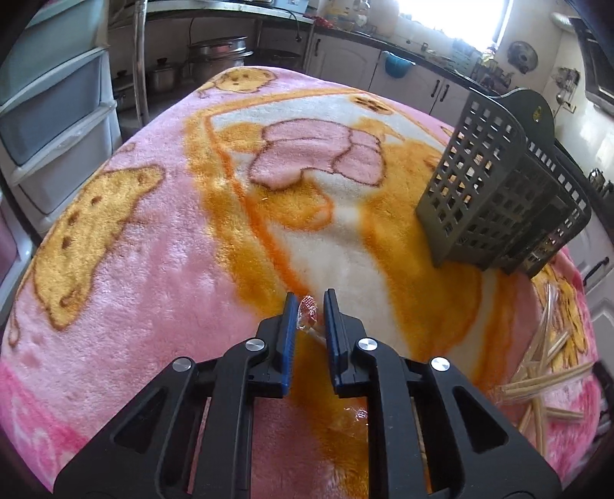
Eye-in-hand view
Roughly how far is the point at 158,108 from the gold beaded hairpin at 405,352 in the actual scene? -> I don't see any gold beaded hairpin in this image.
Which is farther from the spot the photo was taken from, the point at 284,77 or the blanket-covered counter at 153,238? -> the point at 284,77
